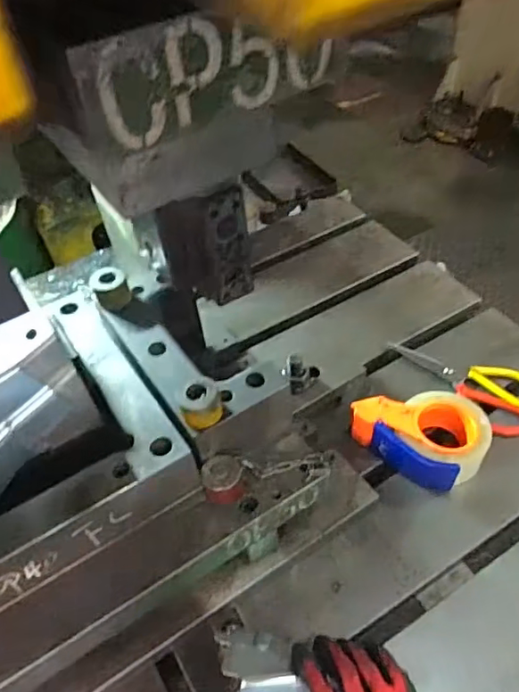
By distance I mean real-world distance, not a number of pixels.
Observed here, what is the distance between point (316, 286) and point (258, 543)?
508 mm

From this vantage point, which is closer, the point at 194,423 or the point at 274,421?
the point at 194,423

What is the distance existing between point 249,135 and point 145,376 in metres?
0.27

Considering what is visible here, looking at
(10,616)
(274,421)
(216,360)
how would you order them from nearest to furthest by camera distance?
(10,616) < (274,421) < (216,360)

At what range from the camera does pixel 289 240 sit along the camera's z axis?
107.3cm

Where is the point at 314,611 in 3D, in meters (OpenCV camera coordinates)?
(0.060, 0.291, 0.566)

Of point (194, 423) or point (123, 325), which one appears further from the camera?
point (123, 325)

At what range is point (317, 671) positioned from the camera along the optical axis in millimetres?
477

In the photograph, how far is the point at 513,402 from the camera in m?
0.72

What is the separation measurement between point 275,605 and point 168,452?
23.8 cm

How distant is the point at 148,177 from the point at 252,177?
135.5 cm

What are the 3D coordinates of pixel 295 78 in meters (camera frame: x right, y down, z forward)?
(0.017, -0.122, 0.264)

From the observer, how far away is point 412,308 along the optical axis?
0.93 meters

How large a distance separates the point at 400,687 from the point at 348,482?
0.777ft

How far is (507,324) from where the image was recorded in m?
0.85

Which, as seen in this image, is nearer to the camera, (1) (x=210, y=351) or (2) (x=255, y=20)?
(2) (x=255, y=20)

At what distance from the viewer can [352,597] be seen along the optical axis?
22.49 inches

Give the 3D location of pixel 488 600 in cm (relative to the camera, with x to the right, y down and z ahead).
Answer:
(24.6, 27.4, 55.0)

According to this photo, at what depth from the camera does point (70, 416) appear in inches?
20.08

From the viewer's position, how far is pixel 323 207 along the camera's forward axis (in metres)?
1.14

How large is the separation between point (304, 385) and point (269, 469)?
17.4 centimetres

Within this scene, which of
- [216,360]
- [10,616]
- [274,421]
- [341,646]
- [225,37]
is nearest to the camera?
[225,37]

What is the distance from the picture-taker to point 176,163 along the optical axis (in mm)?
330
